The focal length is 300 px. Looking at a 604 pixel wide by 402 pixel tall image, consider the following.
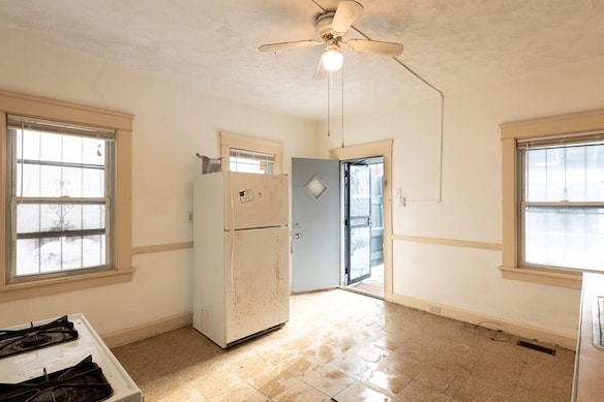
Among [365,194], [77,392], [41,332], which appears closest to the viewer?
[77,392]

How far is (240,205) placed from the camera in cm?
281

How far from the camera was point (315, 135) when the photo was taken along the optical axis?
4.77 meters

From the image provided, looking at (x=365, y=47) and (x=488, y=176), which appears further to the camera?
(x=488, y=176)

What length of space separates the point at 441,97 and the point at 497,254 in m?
1.85

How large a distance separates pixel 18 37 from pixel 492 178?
14.3 feet

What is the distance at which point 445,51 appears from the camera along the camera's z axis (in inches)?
97.2

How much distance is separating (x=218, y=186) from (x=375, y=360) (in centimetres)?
206

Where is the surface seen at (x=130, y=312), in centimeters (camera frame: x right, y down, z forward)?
(-164, 107, 288)

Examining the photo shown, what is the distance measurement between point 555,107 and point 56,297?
4715 millimetres

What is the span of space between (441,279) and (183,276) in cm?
293

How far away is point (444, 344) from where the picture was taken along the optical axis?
2785 mm

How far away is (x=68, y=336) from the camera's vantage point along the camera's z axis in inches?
52.0

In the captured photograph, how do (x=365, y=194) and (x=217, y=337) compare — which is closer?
(x=217, y=337)

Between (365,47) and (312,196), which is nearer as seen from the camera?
(365,47)

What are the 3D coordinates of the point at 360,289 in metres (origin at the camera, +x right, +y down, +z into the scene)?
(0.88, 1.33, 4.44)

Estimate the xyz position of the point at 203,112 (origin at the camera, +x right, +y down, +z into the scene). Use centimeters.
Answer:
(-112, -101, 341)

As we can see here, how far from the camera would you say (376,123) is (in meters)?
4.05

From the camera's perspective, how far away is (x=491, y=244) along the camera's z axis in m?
3.12

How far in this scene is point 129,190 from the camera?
2.84 meters

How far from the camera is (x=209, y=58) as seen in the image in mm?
2625

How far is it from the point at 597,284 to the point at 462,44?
1.95m

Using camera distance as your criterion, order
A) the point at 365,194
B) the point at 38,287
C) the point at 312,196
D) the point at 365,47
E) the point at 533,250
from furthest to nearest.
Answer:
the point at 365,194 → the point at 312,196 → the point at 533,250 → the point at 38,287 → the point at 365,47
